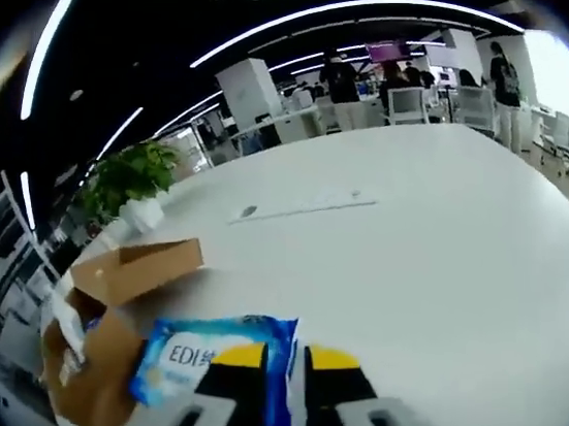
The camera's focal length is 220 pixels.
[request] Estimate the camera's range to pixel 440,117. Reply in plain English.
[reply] Roughly 2.62 m from the viewpoint.
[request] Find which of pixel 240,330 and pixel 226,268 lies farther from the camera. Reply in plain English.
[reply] Farther: pixel 226,268
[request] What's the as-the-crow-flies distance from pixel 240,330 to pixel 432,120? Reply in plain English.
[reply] Somewhere around 3.94 m.
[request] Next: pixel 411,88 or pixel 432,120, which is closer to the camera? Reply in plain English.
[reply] That would be pixel 411,88.
